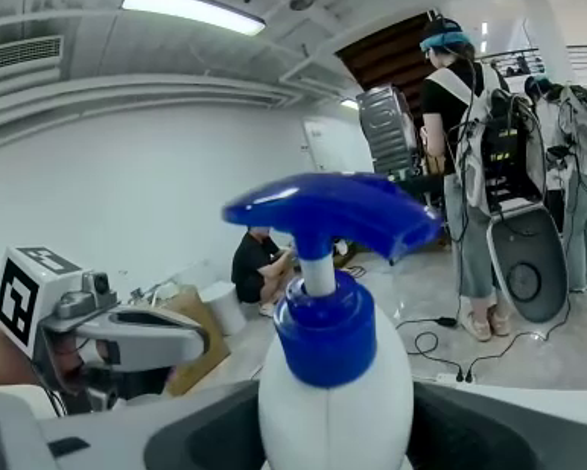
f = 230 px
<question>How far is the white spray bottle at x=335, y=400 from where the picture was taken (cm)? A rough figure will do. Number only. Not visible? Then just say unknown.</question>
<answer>6</answer>
